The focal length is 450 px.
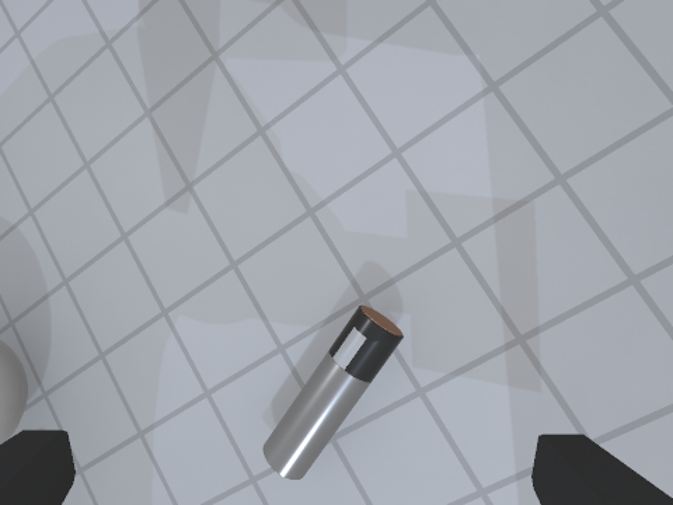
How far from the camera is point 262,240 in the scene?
13.9 cm

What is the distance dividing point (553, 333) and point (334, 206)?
0.219 ft

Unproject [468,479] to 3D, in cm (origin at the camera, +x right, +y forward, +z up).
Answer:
(3.5, 12.4, -6.1)

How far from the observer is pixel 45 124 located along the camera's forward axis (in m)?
0.160

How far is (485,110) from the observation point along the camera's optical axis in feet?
0.405

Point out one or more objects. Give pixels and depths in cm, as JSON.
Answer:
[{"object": "battery", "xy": [331, 392], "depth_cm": 11.9}]

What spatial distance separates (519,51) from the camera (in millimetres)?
121

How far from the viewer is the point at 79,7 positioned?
15.6cm

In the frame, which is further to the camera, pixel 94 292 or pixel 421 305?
pixel 94 292

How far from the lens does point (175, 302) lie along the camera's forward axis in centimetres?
14.6

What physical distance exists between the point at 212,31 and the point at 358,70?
51mm

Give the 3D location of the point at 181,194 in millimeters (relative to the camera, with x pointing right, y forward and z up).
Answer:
(-51, 146, 19)

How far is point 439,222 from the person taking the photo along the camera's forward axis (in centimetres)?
12.6

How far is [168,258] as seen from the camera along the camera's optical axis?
0.482ft

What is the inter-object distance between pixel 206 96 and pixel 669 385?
5.87 inches

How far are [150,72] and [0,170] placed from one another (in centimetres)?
7.3
